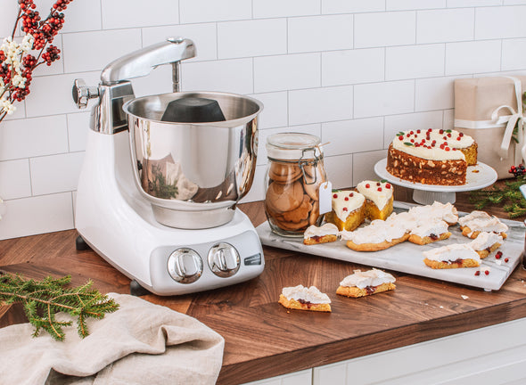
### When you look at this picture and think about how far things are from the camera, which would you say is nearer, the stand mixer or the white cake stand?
The stand mixer

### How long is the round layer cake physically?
Approx. 0.6 ft

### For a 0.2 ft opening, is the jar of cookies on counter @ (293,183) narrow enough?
No

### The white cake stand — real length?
Approx. 0.8 ft

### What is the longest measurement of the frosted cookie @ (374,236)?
Approx. 0.4 ft

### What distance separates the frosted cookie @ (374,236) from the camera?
Approx. 6.0 ft

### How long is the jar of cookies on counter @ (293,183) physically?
Approx. 0.6 ft

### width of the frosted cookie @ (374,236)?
Approx. 0.2 ft

